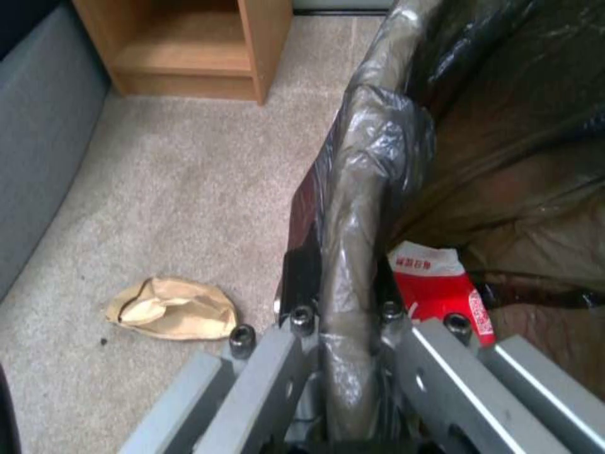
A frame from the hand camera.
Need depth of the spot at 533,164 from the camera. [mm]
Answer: about 216 millimeters
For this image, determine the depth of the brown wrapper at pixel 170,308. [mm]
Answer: about 477 millimeters
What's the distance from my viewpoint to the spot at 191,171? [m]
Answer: about 0.683 meters
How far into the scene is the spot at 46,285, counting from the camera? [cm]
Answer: about 58.7 centimeters
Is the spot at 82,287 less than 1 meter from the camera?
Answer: yes
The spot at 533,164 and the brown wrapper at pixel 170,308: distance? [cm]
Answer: about 46.6 centimeters
